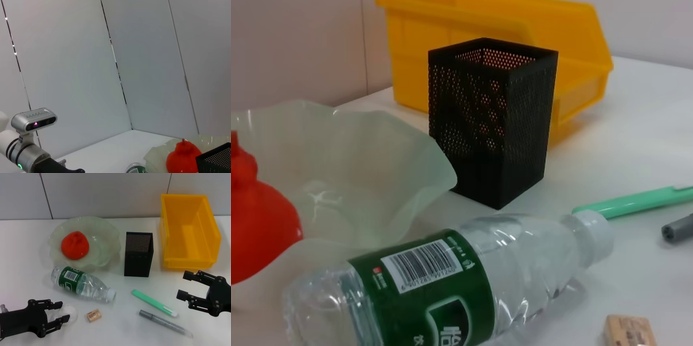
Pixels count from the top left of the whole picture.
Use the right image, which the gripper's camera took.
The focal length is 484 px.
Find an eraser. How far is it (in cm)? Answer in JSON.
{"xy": [633, 340], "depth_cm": 24.2}
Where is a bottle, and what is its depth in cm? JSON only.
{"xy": [447, 299], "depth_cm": 20.8}
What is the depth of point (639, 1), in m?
0.784
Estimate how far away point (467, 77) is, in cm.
33.6
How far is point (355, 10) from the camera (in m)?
0.552
